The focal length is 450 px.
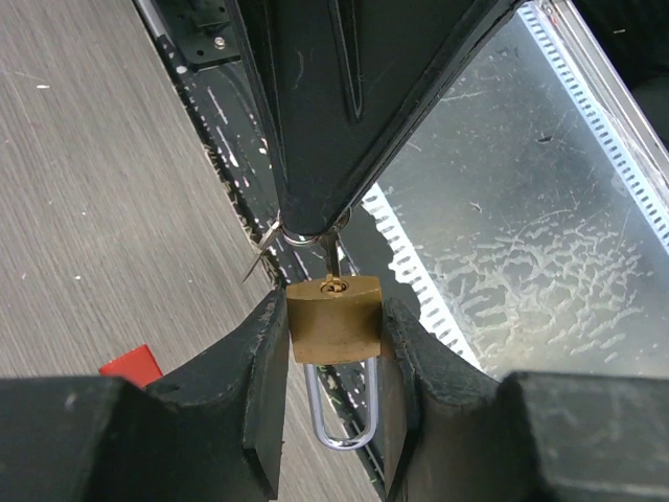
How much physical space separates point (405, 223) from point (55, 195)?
0.29 m

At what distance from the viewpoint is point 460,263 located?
0.44 meters

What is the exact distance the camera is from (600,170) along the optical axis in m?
0.56

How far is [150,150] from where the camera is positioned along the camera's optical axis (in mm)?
370

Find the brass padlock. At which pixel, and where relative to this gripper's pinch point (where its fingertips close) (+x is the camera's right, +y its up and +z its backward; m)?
(335, 319), offset (0.002, -0.002, 0.013)

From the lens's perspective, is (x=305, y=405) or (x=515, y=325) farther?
(x=515, y=325)

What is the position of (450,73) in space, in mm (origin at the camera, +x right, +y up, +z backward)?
(26, 39, -99)

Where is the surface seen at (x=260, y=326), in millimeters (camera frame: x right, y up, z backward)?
(-18, -19, -112)

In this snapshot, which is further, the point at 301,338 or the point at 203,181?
the point at 203,181

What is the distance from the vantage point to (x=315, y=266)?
391 millimetres

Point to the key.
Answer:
(333,268)

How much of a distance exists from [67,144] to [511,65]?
1.636 feet

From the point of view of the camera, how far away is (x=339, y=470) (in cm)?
34.8

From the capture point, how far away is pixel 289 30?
104 millimetres

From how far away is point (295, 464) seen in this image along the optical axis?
33.7 centimetres

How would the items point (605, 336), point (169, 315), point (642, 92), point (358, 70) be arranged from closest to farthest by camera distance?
point (358, 70), point (169, 315), point (605, 336), point (642, 92)

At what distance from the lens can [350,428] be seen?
0.36m

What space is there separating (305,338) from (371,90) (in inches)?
3.00

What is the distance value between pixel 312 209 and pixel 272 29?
44 millimetres
